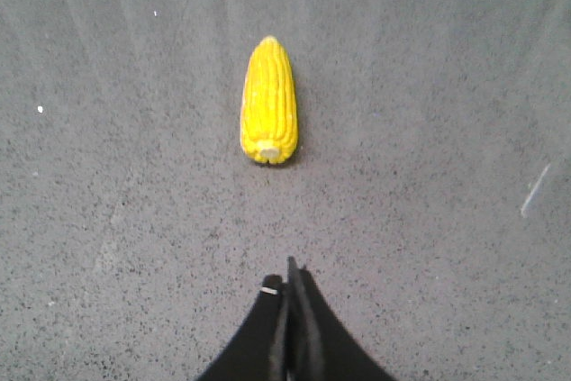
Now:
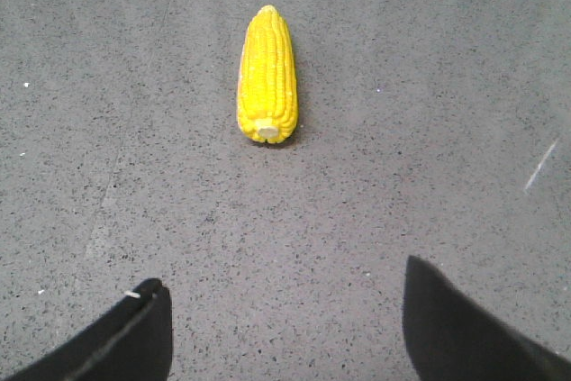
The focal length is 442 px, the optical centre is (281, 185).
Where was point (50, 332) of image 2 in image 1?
[60, 342]
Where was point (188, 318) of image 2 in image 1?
[193, 329]
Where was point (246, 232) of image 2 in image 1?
[248, 247]
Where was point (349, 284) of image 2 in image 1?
[348, 296]
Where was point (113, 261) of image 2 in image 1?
[120, 275]
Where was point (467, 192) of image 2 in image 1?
[460, 209]
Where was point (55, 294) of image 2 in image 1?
[65, 306]
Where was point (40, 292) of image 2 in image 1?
[50, 304]
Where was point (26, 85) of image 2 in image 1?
[40, 109]
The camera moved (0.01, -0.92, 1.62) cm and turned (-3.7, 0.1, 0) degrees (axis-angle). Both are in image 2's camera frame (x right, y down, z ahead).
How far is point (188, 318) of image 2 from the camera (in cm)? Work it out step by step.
Match in image 1: (193, 329)
Lens distortion: small
Corrected for the turn = (193, 329) rotated by (3.7, -0.1, 0) degrees = (194, 298)
Parallax in y = 298 − 318 = -20 px
Pixels from centre = 298 − 185 = 113 px
Depth = (focal length × move down − pixels from centre × move ahead) ÷ parallax = (442 × (-0.92) − 113 × 1.62) ÷ (-20) = (-406.64 − 183.06) ÷ (-20) = -589.7 ÷ (-20) = 29.5 cm
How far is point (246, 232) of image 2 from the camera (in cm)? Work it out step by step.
Match in image 1: (248, 247)
Lens distortion: small
Corrected for the turn = (248, 247) rotated by (3.7, -0.1, 0) degrees = (247, 218)
Parallax in y = 218 − 232 = -14 px
Pixels from centre = 218 − 185 = 33 px
Depth = (focal length × move down − pixels from centre × move ahead) ÷ parallax = (442 × (-0.92) − 33 × 1.62) ÷ (-14) = (-406.64 − 53.46) ÷ (-14) = -460.1 ÷ (-14) = 32.9 cm
